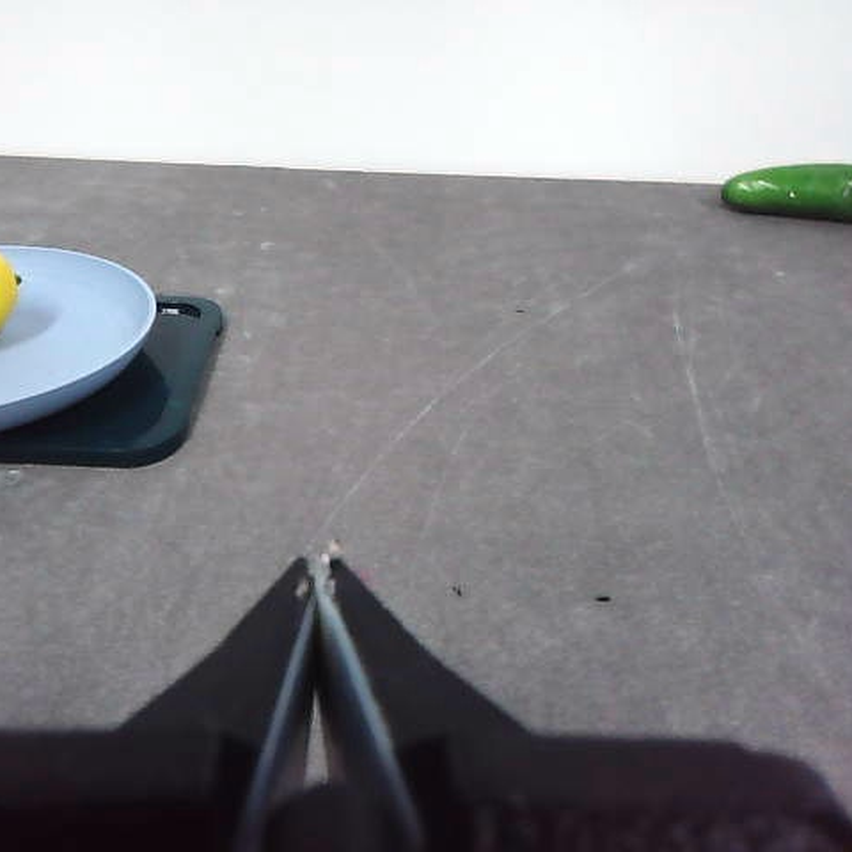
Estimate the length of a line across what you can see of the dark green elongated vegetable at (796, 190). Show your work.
Physical span ≈ 3.9 cm
Edge pixels: (796, 165), (796, 215)
Span in the image = 215 - 165 = 50 px
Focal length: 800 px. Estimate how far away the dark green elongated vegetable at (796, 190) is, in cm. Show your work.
Depth = focal length × physical span / span in the image = 800 × 3.9 / 50 = 62.4 cm
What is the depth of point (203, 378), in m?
0.417
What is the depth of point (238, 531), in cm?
32.0
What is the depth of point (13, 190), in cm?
66.0
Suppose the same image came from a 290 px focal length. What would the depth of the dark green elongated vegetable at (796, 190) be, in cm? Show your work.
Depth = focal length × physical span / span in the image = 290 × 3.9 / 50 = 22.6 cm
